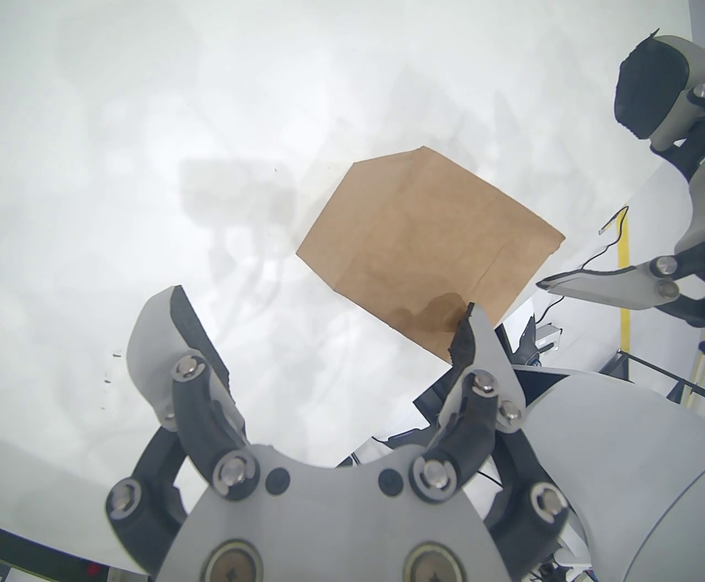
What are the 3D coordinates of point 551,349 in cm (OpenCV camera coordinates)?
(110.5, 27.8, 131.0)

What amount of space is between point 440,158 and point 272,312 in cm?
15.3

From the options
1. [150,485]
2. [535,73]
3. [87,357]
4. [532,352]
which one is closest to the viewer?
[150,485]

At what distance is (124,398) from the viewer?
18.9 cm

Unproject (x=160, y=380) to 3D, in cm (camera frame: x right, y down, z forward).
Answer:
(-5.0, 2.4, 7.3)

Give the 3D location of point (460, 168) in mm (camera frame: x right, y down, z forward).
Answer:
(55, -57, 116)

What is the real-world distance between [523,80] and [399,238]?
228mm

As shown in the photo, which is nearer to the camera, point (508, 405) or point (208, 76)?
point (508, 405)

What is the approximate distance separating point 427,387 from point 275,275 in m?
0.224

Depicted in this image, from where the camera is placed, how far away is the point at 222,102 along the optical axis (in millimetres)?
150

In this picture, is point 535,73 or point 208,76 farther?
point 535,73

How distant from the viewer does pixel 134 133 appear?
0.140 m

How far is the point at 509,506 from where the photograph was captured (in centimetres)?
6.3

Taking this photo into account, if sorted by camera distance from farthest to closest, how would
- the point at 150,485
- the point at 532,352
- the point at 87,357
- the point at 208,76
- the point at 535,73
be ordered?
the point at 532,352, the point at 535,73, the point at 87,357, the point at 208,76, the point at 150,485

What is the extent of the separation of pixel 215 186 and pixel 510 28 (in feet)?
0.869

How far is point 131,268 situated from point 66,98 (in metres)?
0.097

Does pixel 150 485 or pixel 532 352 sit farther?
pixel 532 352

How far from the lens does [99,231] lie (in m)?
0.150

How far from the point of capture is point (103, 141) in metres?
0.136

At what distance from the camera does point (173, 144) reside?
0.148 m

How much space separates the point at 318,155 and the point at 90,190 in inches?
5.44

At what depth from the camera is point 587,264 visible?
1.275 m

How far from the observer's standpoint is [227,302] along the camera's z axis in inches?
7.54
